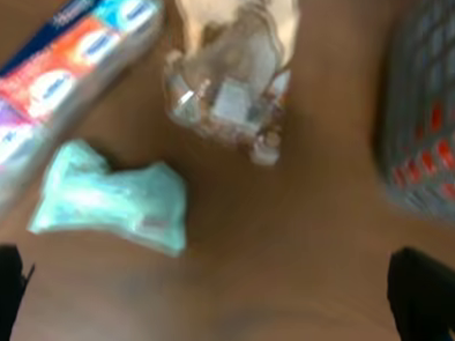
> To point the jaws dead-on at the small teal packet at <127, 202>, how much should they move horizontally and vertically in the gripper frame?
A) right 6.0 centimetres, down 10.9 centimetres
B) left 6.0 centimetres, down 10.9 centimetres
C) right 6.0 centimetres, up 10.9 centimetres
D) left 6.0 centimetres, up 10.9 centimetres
B
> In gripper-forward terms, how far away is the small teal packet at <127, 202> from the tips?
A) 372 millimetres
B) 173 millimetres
B
